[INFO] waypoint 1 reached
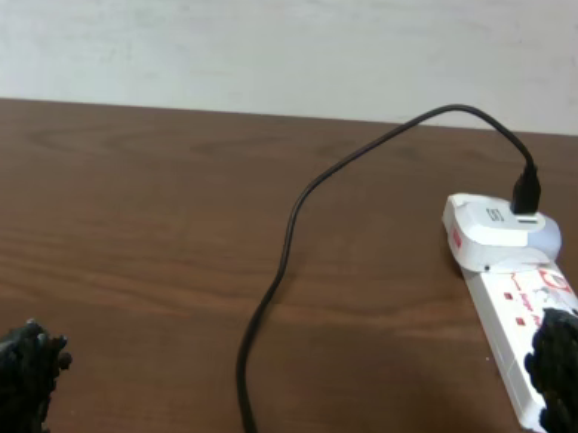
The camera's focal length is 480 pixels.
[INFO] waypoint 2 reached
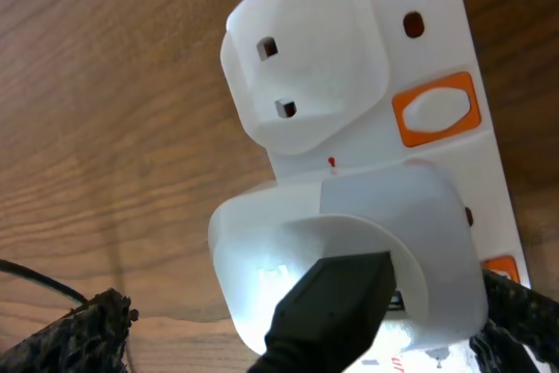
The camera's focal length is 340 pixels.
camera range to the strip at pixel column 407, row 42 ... 9 cm
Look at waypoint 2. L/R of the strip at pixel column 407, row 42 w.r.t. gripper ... right
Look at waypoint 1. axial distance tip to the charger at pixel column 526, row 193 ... 23 cm
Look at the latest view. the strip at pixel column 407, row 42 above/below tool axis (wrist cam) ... up: 7 cm
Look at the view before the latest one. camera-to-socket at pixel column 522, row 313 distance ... 30 cm
